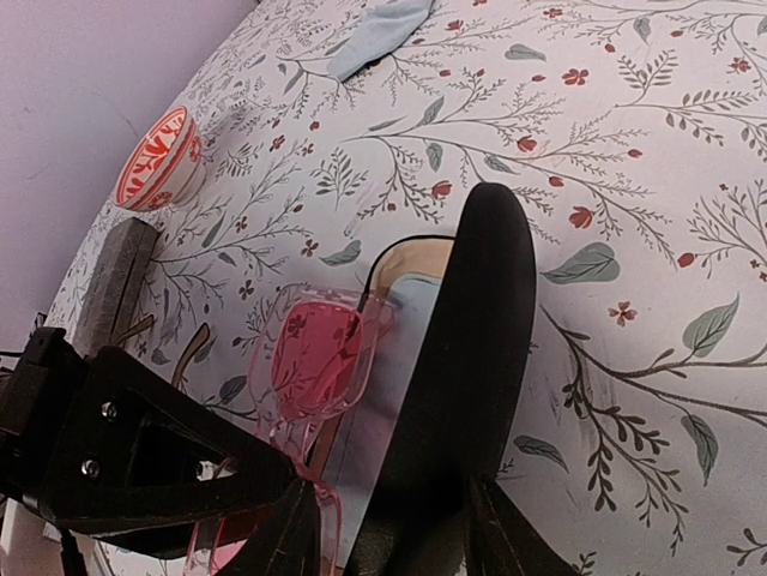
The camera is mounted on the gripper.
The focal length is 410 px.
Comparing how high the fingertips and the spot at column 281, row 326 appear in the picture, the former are lower.
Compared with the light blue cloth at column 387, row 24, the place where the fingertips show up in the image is lower.
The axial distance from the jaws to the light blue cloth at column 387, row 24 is 31.5 cm.
